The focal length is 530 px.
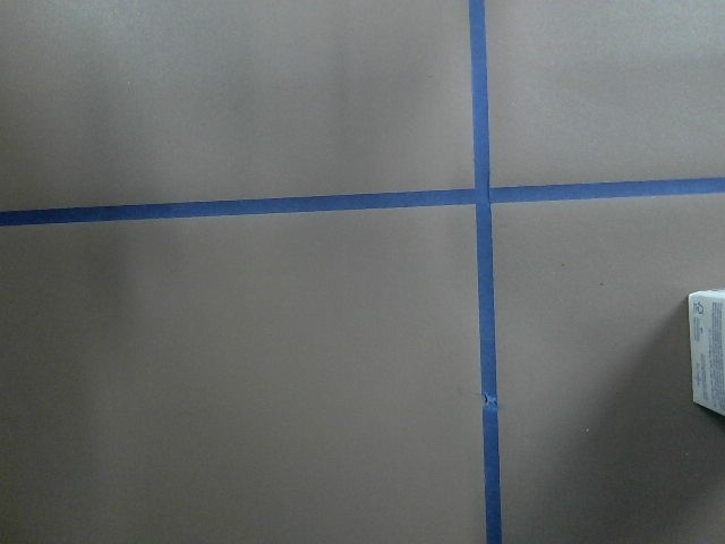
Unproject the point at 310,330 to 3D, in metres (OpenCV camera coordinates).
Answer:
(-0.034, 0.036, 0.347)

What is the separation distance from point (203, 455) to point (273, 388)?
0.217 feet

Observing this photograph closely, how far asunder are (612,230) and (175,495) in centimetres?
33.6

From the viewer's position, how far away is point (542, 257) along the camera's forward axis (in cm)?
33.8

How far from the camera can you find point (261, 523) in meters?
0.353

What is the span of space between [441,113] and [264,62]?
12.0 centimetres

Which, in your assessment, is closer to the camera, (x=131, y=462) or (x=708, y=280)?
(x=708, y=280)

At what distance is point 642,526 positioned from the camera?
339 millimetres

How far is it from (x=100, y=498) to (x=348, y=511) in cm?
17.0

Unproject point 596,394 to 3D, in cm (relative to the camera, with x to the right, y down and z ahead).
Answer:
(15.0, 7.7, 33.9)

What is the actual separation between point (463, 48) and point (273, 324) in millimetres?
216

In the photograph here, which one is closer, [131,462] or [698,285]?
[698,285]

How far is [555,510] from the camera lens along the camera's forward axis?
1.123 feet

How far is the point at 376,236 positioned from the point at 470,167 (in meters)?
0.075

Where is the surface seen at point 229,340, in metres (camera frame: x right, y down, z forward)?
(-0.089, 0.043, 0.350)

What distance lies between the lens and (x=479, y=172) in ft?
1.109

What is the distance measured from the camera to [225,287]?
349mm

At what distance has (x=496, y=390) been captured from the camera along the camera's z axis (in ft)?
1.122

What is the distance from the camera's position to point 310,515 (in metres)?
0.351

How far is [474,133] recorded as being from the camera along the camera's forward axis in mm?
337
